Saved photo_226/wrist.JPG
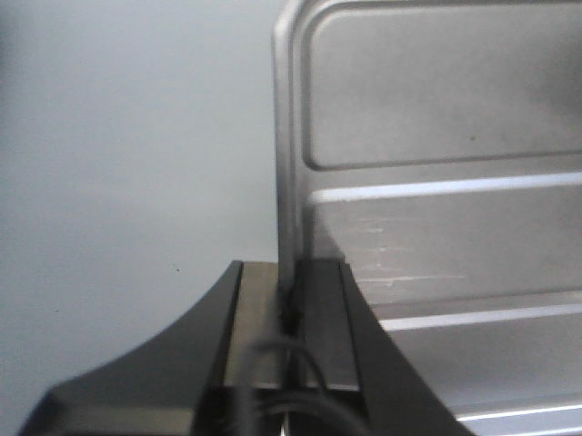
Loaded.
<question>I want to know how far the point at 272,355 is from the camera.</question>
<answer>~0.083m.</answer>
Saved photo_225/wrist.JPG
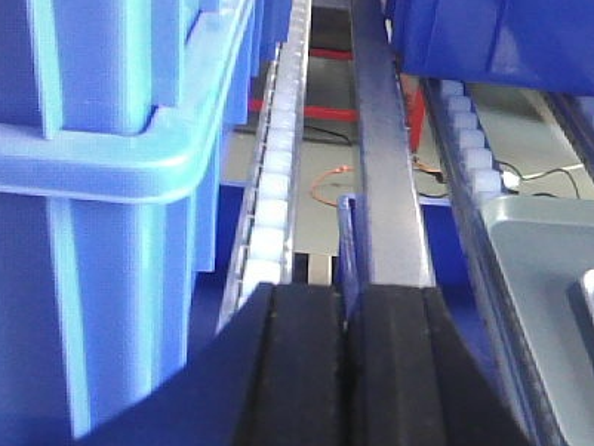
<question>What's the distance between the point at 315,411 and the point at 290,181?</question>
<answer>~0.467m.</answer>
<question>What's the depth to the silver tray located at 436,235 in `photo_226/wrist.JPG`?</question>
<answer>~0.121m.</answer>
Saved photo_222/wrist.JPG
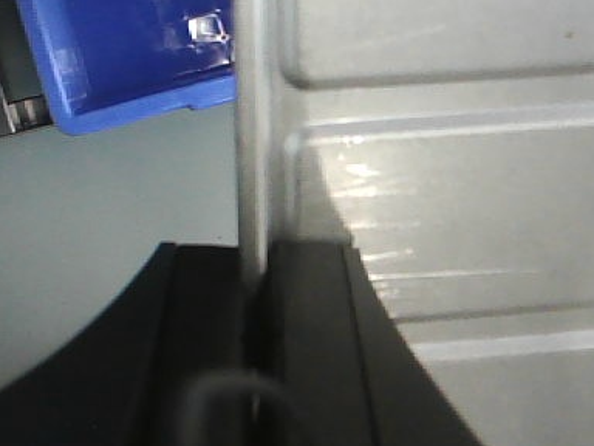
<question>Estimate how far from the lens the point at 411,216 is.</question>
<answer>~0.135m.</answer>
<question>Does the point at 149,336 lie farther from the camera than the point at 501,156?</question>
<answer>No.</answer>
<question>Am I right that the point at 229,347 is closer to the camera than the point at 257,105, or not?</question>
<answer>Yes.</answer>
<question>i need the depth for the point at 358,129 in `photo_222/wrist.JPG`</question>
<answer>~0.126m.</answer>
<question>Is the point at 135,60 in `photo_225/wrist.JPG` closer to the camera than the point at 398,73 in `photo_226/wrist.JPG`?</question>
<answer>No.</answer>
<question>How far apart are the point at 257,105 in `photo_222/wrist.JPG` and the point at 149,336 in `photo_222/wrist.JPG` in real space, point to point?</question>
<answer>~0.040m.</answer>
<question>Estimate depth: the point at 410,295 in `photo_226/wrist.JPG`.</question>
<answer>~0.127m.</answer>
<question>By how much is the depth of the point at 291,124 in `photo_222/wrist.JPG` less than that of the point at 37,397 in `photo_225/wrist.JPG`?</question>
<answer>0.184m.</answer>
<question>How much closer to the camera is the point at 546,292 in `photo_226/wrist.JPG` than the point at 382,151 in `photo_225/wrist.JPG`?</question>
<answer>0.440m.</answer>
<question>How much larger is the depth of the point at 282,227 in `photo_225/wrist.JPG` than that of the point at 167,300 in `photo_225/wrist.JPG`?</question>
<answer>~0.184m.</answer>
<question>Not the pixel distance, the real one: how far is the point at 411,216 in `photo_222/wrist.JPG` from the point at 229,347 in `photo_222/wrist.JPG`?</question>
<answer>~0.058m.</answer>
